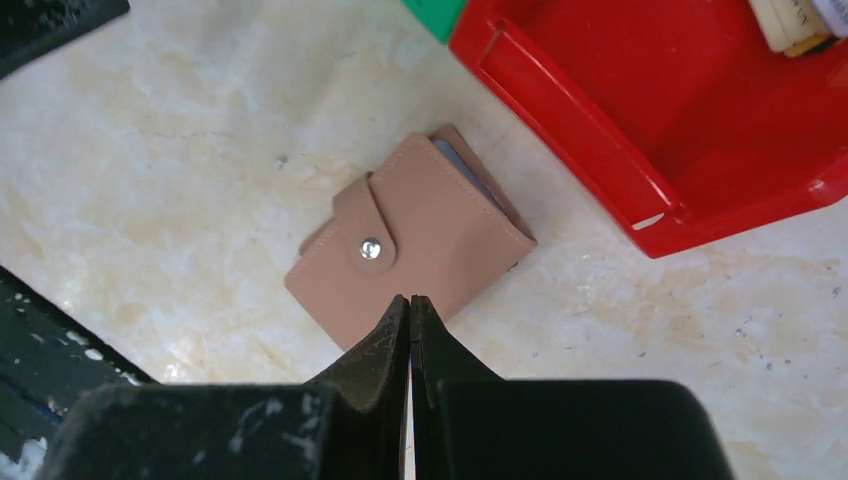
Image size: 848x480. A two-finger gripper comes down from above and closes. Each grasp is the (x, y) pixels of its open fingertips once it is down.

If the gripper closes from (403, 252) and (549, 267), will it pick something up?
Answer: No

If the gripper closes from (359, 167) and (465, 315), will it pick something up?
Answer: Yes

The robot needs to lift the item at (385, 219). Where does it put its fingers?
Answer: [[340, 184], [458, 320]]

